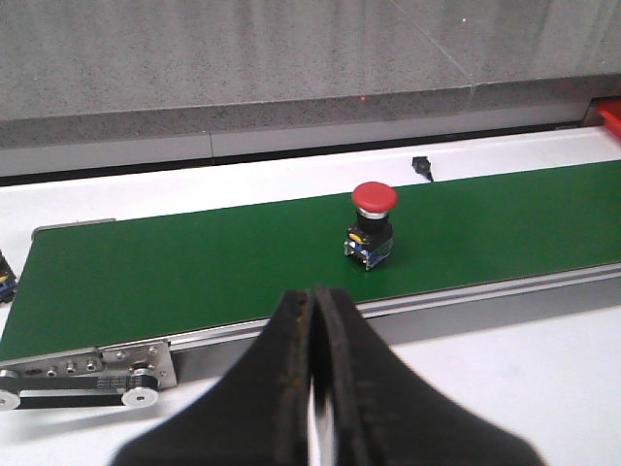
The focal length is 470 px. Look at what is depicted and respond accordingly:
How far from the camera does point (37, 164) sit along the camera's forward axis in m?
0.63

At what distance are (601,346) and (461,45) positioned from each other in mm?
508

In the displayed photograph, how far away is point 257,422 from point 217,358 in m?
0.40

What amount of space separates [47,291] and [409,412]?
16.73 inches

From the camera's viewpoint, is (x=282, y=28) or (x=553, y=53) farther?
(x=282, y=28)

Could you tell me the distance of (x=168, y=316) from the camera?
1.299 ft

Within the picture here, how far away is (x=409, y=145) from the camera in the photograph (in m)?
0.72

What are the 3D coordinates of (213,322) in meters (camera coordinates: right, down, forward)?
(-0.080, 0.091, 0.391)

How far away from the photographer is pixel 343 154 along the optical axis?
2.294 feet

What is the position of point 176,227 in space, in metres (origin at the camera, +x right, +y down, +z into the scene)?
(-0.135, 0.016, 0.477)

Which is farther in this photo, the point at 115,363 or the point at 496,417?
the point at 496,417

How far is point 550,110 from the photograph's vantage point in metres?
0.73

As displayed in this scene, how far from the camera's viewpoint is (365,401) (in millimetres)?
69

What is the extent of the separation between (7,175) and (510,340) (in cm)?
64.4

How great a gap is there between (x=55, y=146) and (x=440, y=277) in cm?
50.4

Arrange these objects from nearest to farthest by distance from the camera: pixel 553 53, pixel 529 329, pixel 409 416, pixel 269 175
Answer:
pixel 409 416 < pixel 529 329 < pixel 269 175 < pixel 553 53

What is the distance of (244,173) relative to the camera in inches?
26.07

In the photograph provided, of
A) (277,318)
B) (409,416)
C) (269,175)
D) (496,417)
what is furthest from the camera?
(269,175)

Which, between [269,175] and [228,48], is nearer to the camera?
[269,175]

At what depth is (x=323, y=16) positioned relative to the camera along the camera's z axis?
86.4cm

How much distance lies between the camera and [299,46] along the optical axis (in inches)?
29.91

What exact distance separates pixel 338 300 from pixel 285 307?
1.2 centimetres

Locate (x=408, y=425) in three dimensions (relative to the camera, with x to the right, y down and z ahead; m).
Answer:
(0.013, 0.028, 0.063)
